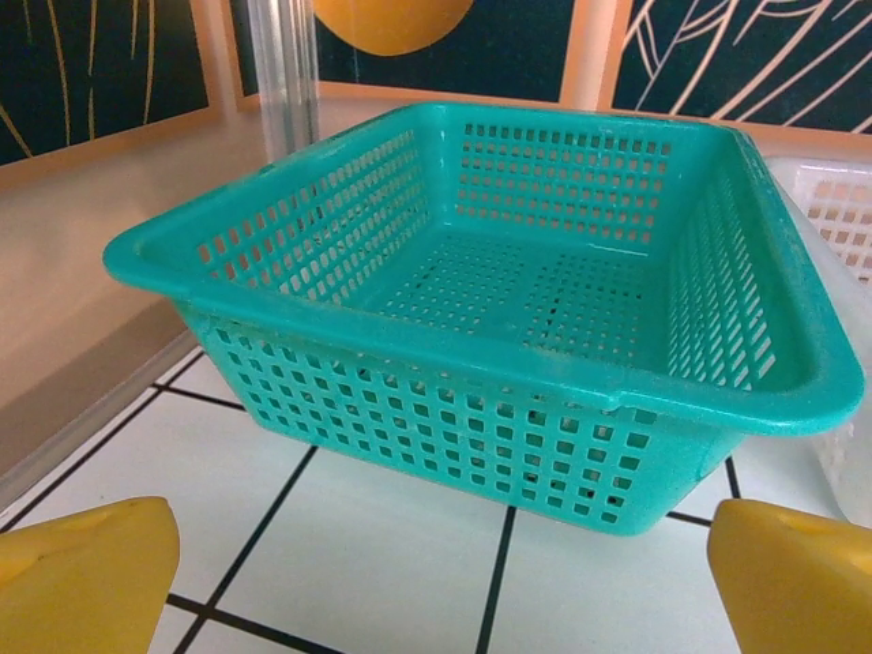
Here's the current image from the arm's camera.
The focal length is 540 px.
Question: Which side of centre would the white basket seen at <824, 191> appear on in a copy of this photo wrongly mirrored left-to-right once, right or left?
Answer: left

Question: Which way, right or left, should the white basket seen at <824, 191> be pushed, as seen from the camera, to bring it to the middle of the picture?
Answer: left

